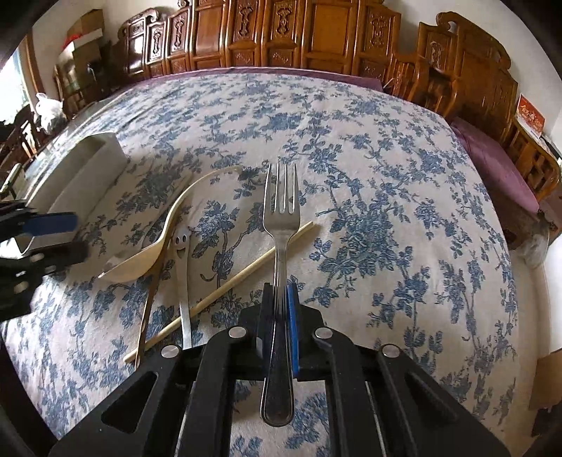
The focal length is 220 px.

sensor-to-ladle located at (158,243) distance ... 5.9 inches
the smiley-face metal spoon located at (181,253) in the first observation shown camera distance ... 6.7 inches
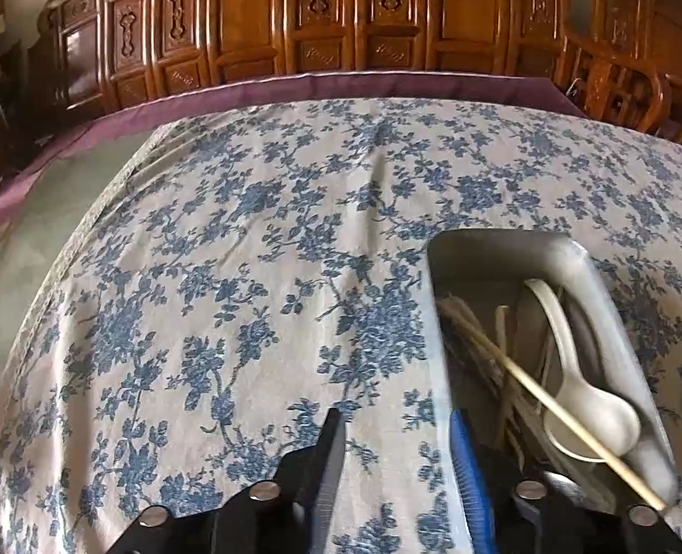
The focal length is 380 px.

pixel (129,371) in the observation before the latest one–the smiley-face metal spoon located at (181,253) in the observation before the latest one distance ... 4.4 inches
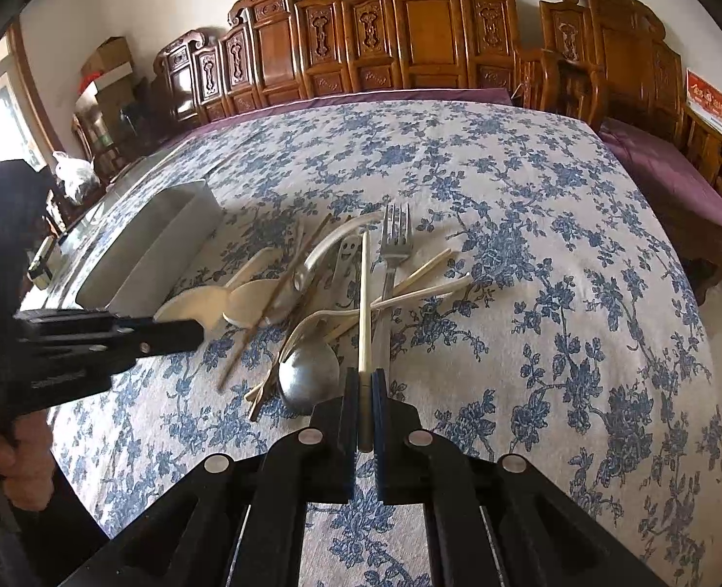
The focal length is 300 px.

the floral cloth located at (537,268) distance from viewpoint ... 8.5 inches
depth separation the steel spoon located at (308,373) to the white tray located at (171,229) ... 3.5 inches
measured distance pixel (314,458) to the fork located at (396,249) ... 8.1 inches
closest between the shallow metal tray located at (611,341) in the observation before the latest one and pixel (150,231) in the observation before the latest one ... the shallow metal tray located at (611,341) in the observation before the latest one
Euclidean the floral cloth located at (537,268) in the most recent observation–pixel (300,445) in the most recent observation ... 8.8 inches
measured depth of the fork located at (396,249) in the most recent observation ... 10.0 inches
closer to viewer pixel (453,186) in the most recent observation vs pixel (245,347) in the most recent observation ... pixel (245,347) in the most recent observation
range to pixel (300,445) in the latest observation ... 2.9 inches
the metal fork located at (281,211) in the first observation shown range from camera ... 6.3 inches
